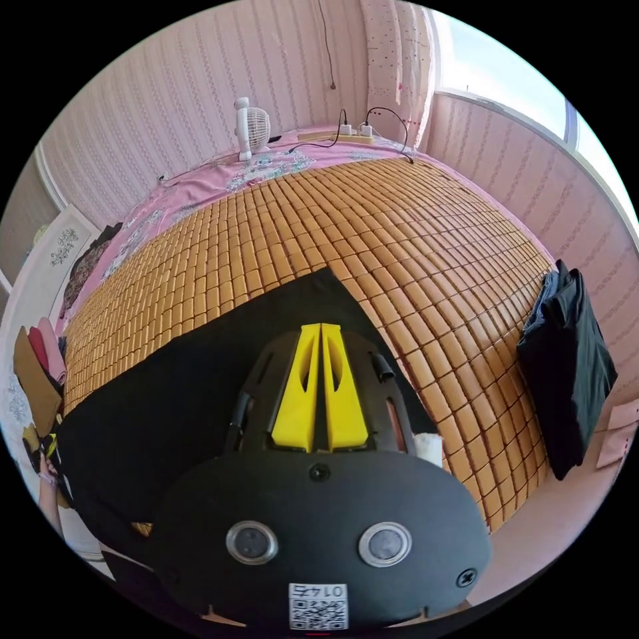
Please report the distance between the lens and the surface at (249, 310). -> 234 mm
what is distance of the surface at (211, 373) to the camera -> 200 mm
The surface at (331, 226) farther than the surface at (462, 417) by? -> 142 mm
